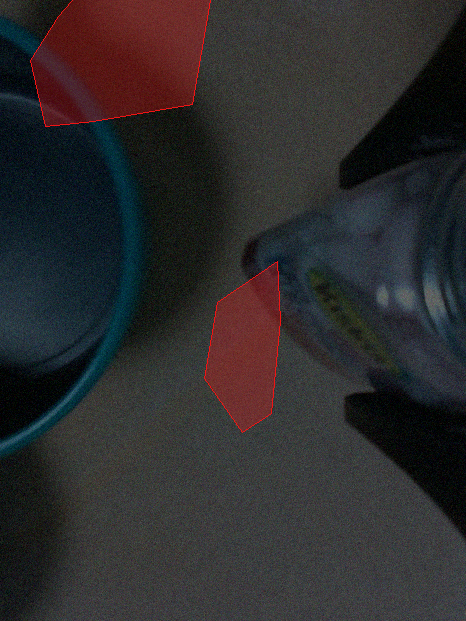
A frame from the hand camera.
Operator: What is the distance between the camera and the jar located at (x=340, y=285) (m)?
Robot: 0.094
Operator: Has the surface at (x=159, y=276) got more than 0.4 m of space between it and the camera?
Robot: Nope.
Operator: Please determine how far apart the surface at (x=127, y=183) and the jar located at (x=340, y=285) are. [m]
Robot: 0.059
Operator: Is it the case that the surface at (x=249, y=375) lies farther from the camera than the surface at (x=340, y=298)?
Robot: Yep.
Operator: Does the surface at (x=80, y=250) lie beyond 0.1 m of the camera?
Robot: Yep.
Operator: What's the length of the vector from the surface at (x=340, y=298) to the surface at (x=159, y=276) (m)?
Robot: 0.110
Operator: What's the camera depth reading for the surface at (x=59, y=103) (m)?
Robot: 0.185
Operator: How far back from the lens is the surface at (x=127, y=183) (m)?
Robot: 0.131
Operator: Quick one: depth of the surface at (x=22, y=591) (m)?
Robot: 0.207
